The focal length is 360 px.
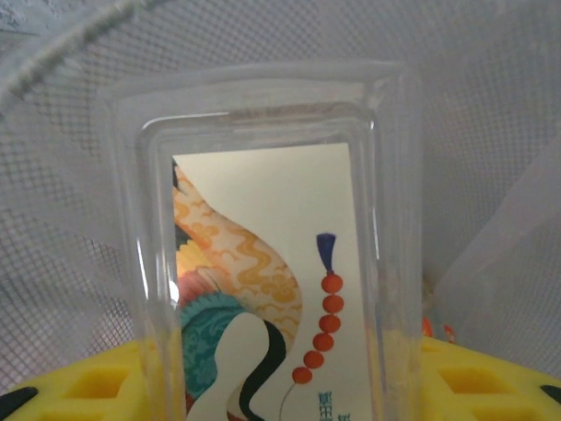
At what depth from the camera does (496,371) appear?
6.7 centimetres

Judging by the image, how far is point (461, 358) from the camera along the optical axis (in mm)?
72

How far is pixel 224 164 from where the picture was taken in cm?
6.5

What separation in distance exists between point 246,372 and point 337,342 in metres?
0.018

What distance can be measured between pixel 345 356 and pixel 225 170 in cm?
4.1

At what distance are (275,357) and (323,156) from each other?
3.8 cm

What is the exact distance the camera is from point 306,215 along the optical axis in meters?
0.066

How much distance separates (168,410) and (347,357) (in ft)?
0.118

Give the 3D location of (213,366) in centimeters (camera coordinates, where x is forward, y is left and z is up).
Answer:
(6.4, 1.2, -2.8)

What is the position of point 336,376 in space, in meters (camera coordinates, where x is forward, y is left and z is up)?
(0.066, -0.010, -0.031)

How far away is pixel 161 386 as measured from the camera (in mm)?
67

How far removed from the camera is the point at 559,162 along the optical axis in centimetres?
13.7

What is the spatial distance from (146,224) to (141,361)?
0.029 metres

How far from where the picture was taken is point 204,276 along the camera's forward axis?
64mm

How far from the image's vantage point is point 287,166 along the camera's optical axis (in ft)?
0.217

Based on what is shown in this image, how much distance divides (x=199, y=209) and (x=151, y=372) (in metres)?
0.033

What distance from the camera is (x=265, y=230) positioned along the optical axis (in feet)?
0.213

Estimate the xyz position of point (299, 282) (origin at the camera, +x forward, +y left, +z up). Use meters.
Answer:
(0.066, -0.004, -0.013)
